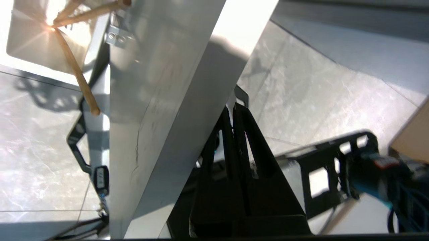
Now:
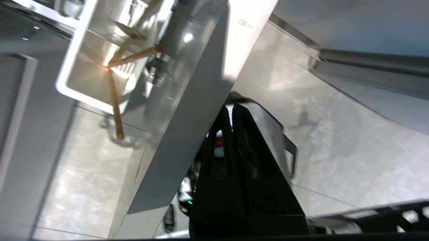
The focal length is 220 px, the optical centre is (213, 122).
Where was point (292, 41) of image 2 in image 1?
out of view
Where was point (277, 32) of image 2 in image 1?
out of view
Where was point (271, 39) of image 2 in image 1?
out of view
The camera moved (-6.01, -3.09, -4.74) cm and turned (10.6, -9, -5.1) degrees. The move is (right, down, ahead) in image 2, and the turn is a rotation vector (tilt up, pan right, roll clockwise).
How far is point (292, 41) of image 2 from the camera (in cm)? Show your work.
In image 1: out of view, so can't triangulate
Depth: about 88.7 cm
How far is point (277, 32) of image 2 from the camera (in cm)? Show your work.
In image 1: out of view, so can't triangulate
Depth: about 86.8 cm
